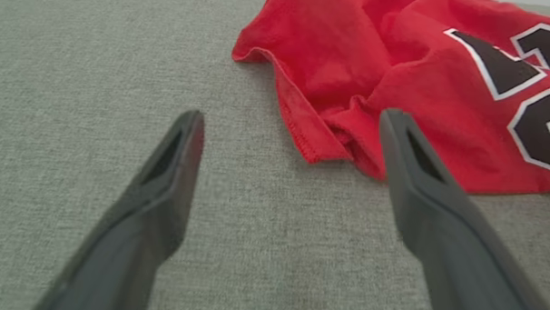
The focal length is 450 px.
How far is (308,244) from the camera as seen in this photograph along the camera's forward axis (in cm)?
19.6

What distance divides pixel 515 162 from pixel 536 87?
0.04 m

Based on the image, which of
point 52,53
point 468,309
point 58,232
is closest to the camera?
point 468,309

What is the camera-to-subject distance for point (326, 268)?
19.0 centimetres

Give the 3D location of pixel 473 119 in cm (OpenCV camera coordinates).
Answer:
(9.1, -1.6, 20.4)

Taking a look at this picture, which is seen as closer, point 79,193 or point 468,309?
point 468,309

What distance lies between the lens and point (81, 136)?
225 mm

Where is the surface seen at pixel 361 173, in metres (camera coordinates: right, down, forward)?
(0.042, 0.008, 0.221)

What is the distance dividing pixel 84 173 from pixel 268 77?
0.377 ft

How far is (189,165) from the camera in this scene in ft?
0.31

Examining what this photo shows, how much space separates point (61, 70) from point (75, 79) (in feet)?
0.05

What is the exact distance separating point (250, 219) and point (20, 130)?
0.417 feet

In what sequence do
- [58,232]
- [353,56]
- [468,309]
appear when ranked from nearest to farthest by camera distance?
[468,309]
[58,232]
[353,56]

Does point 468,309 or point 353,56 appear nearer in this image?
point 468,309

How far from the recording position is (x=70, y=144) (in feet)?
0.73

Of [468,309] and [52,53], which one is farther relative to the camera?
[52,53]

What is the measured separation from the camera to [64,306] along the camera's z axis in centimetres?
6.5

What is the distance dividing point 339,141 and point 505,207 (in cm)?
8.6

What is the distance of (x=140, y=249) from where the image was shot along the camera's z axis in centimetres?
7.5

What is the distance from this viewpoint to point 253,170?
0.22m

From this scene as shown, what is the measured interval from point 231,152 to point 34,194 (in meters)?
0.09

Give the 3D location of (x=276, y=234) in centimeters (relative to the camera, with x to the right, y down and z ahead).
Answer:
(0.0, 3.3, 19.8)

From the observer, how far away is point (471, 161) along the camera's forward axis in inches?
8.38
